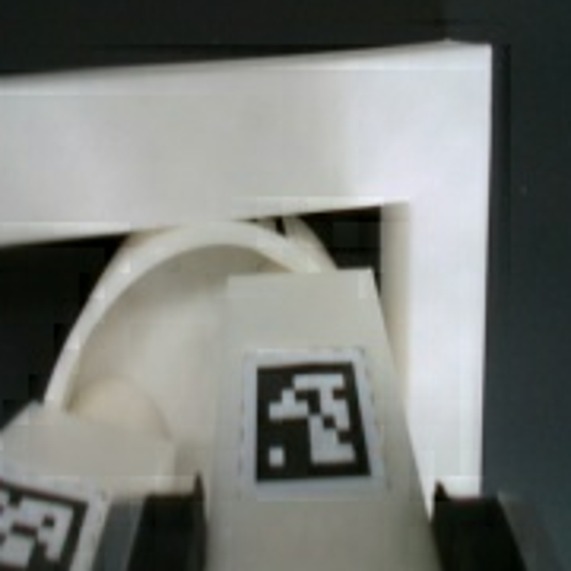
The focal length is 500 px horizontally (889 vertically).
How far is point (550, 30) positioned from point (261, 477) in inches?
5.05

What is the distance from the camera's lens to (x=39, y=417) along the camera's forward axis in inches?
5.02

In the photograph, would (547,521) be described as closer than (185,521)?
No

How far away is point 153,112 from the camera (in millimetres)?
118

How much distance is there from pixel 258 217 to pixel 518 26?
8.9 cm

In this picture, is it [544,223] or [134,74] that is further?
[544,223]

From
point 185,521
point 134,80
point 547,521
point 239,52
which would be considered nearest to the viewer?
point 185,521

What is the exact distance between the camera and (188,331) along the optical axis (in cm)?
15.0

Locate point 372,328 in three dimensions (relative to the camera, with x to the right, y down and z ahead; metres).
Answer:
(0.017, 0.005, 0.096)

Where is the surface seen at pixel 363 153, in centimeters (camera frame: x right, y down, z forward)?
(1.9, -1.8, 12.4)

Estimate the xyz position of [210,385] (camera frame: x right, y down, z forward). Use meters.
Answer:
(-0.023, 0.017, 0.153)

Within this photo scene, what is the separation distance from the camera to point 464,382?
0.136 m

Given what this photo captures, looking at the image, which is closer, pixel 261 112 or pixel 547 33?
pixel 261 112

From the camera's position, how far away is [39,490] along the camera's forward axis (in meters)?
0.112

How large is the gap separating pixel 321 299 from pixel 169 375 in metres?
0.067

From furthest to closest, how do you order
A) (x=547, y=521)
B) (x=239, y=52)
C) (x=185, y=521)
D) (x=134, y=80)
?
(x=547, y=521)
(x=239, y=52)
(x=134, y=80)
(x=185, y=521)

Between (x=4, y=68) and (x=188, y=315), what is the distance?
0.065 meters

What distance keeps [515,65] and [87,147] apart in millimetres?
124

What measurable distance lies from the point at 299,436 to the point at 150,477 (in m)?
0.057

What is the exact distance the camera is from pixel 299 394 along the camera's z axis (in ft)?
0.285

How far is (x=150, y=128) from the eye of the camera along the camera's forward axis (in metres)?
0.119

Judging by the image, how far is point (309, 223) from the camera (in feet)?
0.512

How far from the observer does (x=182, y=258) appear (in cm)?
14.4
